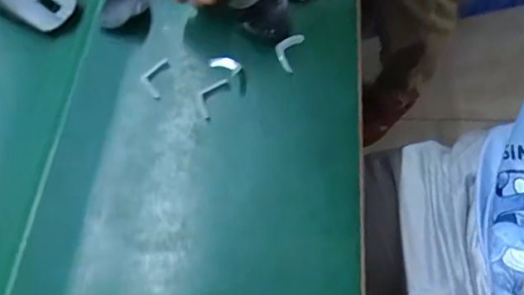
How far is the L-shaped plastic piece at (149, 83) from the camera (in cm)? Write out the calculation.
Endpoints: (165, 57), (155, 99)
Real size ≈ 4.4 cm
Size in pixels = √((165 - 155)² + (99 - 57)²) = 43 px
Focal length ≈ 460 px
Distance = focal length · real size / size in pixels = 460 · 4.4 / 43 = 47.1 cm
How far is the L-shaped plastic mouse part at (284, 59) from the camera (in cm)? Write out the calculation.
Endpoints: (300, 34), (286, 72)
Real size ≈ 4.3 cm
Size in pixels = √((300 - 286)² + (72 - 34)²) = 40 px
Distance = focal length · real size / size in pixels = 460 · 4.3 / 40 = 49.5 cm
